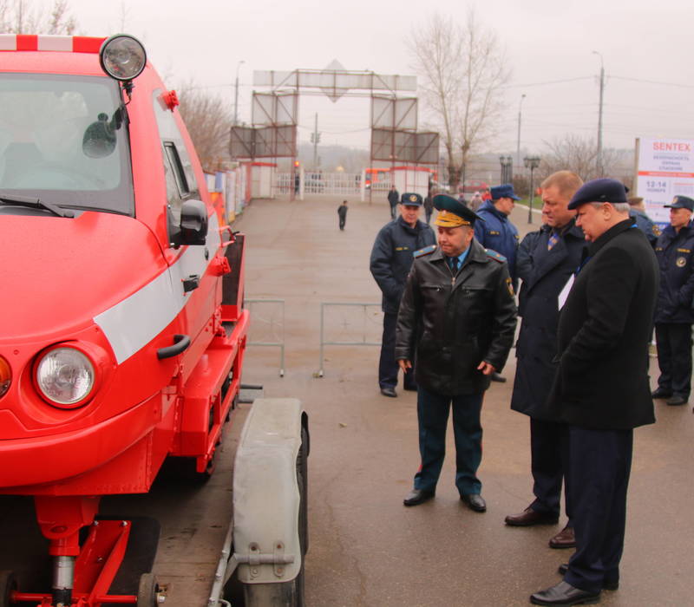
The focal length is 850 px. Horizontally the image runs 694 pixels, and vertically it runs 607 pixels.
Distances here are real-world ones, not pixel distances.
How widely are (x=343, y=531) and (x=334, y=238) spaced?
2675cm

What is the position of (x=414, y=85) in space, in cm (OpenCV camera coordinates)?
(391, -1269, 4916)

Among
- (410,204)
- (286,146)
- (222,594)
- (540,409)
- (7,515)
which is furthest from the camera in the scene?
(286,146)

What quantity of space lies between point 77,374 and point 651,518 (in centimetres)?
440

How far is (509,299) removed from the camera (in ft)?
18.5

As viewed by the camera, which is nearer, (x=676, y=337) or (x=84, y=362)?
(x=84, y=362)

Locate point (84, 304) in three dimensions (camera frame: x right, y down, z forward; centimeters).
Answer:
(-86, 0, 276)

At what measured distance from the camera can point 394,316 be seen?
29.6 feet

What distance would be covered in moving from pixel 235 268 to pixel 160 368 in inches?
120

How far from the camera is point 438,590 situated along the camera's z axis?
4.63 meters

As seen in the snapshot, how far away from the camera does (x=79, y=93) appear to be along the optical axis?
3.70 metres

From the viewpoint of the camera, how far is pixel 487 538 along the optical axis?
5336 millimetres

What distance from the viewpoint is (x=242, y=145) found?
47875 mm

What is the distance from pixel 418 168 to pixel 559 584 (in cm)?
4474

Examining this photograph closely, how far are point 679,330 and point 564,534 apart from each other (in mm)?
4535

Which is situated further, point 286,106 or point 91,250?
point 286,106

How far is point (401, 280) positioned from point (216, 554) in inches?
219

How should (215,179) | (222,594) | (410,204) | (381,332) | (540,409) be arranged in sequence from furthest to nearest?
(215,179), (381,332), (410,204), (540,409), (222,594)

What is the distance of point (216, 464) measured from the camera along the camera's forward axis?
508 centimetres

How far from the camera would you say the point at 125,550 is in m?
3.45

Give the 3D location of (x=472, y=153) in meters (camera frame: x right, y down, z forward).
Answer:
(8.55, -10.21, 57.69)

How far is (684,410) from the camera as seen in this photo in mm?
8633

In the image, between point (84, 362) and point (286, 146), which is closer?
point (84, 362)
